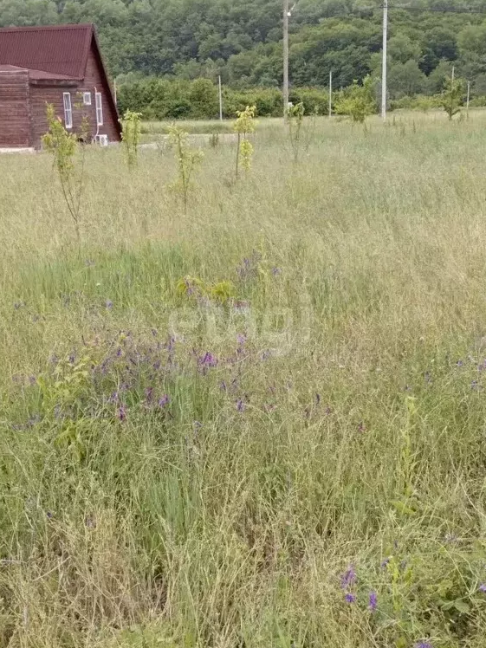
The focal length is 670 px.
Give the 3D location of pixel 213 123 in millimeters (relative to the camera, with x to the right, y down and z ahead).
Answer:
(-1905, -12968, 43292)

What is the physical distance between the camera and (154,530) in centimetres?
229

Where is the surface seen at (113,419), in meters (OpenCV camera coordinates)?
(-0.55, 0.40, 2.83)

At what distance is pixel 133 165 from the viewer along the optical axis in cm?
1219

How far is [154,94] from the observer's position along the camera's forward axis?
53314mm

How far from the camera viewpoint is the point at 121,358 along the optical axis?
3242mm

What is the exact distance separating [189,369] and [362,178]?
6.90m

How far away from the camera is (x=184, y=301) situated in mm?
4710

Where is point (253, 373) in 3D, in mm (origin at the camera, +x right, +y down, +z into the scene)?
(50, 239, 3213)

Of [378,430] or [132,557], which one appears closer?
[132,557]

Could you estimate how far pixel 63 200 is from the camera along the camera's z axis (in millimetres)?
8815

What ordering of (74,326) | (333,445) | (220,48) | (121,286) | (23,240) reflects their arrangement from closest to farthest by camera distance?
(333,445), (74,326), (121,286), (23,240), (220,48)

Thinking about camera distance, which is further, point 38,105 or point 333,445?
point 38,105

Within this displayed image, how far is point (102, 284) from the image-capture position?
5.03 metres

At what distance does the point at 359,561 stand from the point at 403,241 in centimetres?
414

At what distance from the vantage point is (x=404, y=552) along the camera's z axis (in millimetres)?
2120

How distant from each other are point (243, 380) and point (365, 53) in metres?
71.5

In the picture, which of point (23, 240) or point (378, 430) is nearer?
point (378, 430)

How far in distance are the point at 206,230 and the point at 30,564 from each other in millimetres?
4726

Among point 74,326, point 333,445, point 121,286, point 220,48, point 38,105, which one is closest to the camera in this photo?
point 333,445

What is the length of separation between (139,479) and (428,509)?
1027 millimetres

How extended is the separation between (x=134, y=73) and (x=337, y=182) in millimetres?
70163

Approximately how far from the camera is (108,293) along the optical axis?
4876mm
